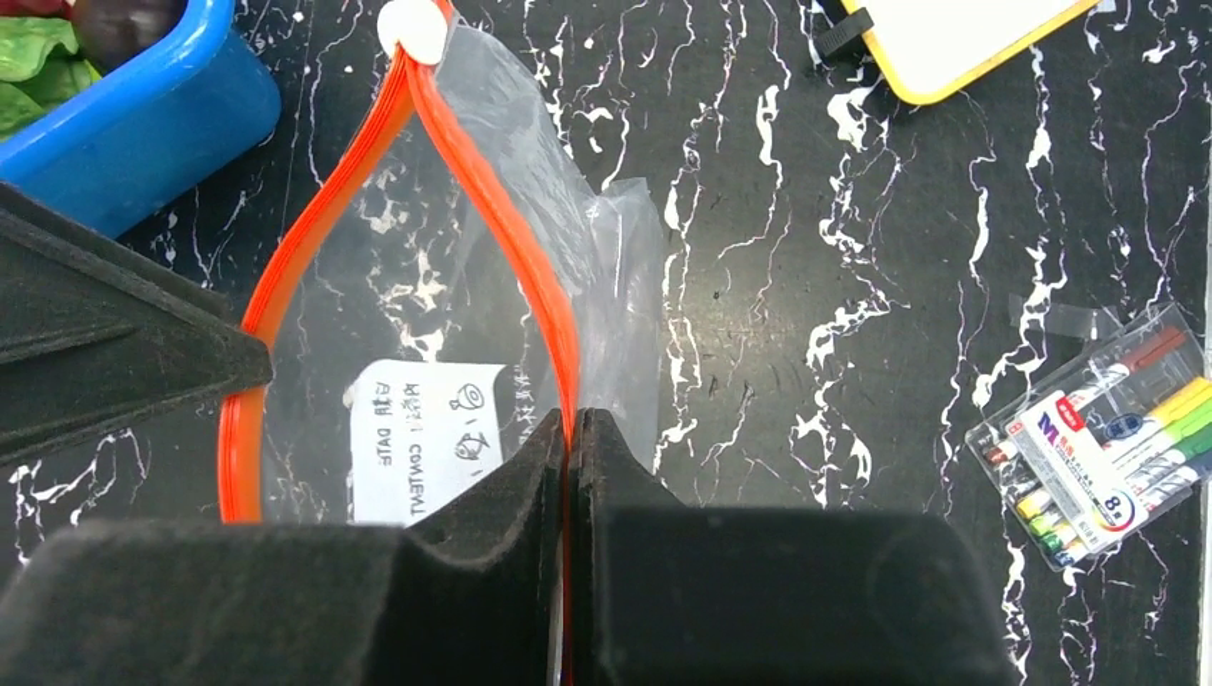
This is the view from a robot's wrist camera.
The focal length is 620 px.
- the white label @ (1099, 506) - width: 4.2 centimeters.
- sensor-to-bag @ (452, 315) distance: 38.2 centimeters.
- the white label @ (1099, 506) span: 9.2 centimeters.
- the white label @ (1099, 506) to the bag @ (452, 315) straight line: 40.9 centimeters.
